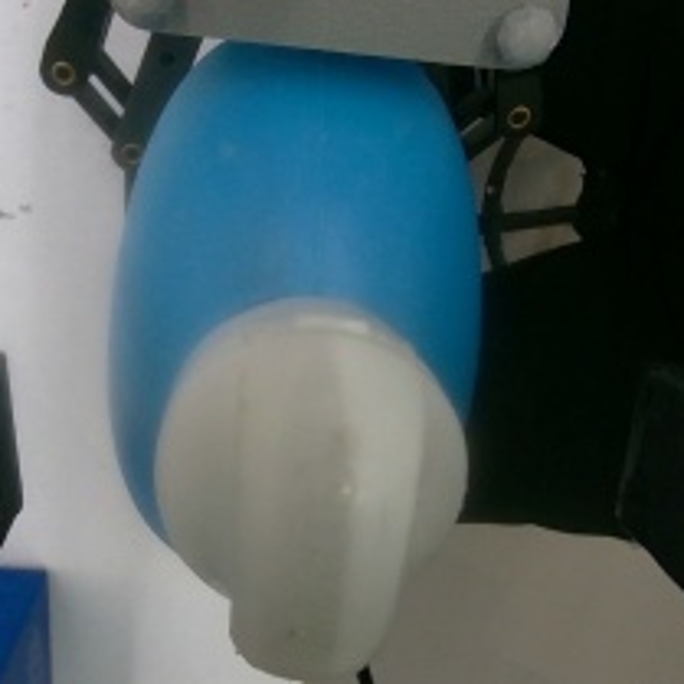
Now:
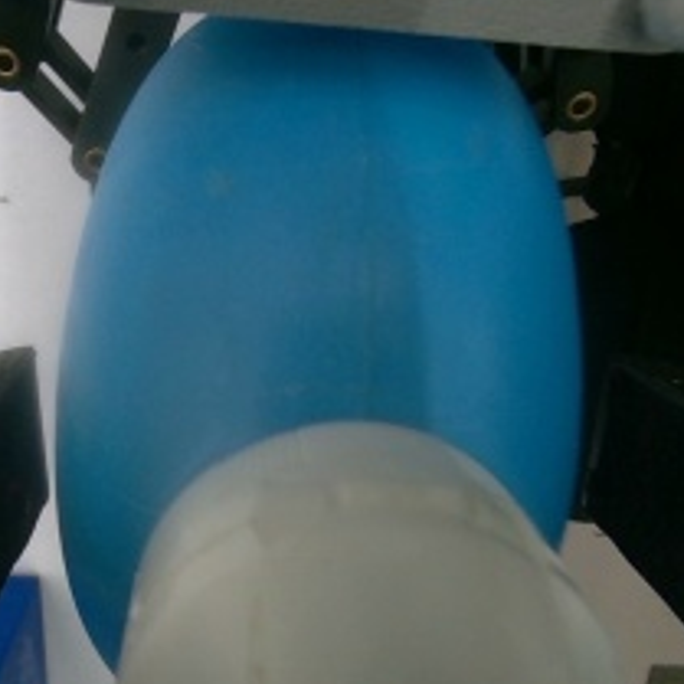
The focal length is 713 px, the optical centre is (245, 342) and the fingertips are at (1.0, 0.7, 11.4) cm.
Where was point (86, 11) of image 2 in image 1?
[129, 34]
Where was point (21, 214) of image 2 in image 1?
[41, 222]
